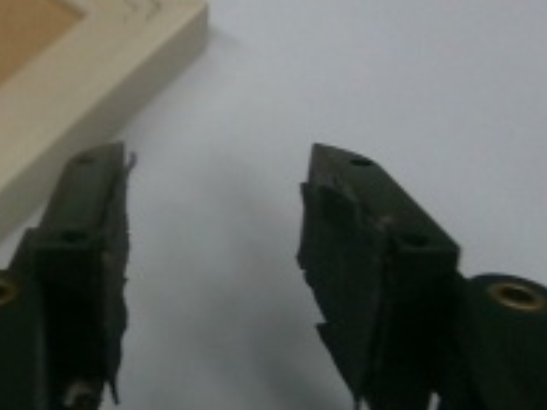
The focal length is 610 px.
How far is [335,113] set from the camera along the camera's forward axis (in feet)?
0.566

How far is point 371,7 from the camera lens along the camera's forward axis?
0.194 metres

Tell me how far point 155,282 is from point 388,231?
7.7 cm

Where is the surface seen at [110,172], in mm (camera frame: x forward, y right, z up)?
(89, -24, 5)

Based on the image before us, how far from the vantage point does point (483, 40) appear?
19.2cm

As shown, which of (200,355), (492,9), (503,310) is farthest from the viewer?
(492,9)

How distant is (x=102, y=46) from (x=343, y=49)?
72mm

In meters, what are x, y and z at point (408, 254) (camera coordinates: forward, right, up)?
(0.077, 0.015, -0.006)

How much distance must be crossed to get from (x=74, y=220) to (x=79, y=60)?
86 millimetres

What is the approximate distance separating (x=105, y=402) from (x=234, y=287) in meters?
0.039

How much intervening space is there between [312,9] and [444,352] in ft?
0.448

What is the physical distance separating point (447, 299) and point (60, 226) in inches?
1.87

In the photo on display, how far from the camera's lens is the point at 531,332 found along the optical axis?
70 mm

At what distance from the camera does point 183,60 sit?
0.548ft

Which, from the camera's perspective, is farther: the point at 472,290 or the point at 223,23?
the point at 223,23

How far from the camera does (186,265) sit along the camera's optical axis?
14.6cm

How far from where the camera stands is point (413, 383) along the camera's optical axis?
0.082m

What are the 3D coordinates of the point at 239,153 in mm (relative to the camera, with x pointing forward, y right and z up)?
(162, -9, 14)

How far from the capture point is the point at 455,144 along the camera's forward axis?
17.2 centimetres

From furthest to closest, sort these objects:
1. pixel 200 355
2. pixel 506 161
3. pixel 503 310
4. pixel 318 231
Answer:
pixel 506 161, pixel 200 355, pixel 318 231, pixel 503 310

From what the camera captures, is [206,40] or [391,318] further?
[206,40]

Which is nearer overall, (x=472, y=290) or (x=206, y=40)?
(x=472, y=290)

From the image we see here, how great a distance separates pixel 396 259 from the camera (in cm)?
7.7
